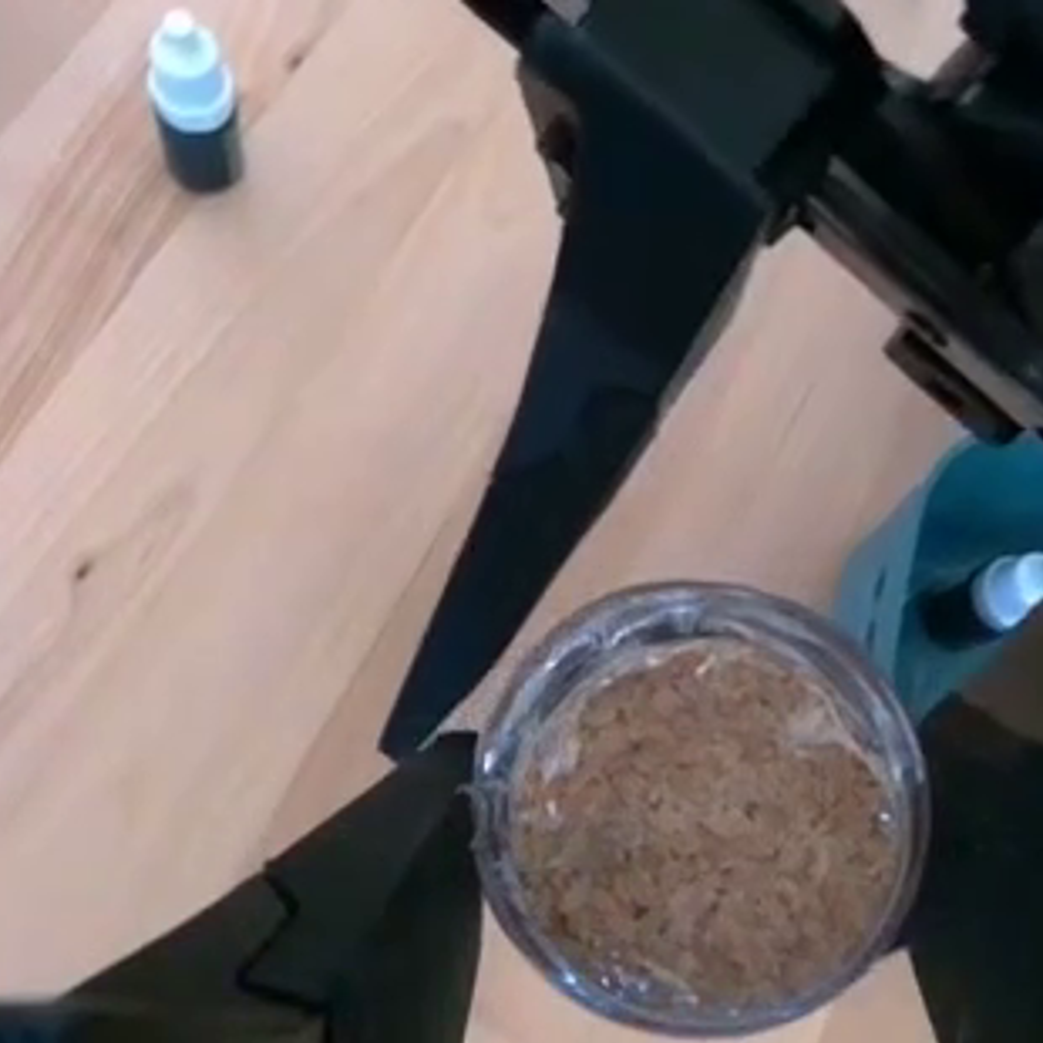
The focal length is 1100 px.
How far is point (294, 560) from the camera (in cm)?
26.0
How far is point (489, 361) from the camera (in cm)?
28.2
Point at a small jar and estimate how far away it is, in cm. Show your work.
Pixel: (701, 778)
Opposite edges: (701, 587), (701, 1034)
Apparent size = 1034 - 587 = 447 px
True size ≈ 3.6 cm
Depth = focal length × true size / apparent size = 1100 × 3.6 / 447 = 8.9 cm
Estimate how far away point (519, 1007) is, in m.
0.251
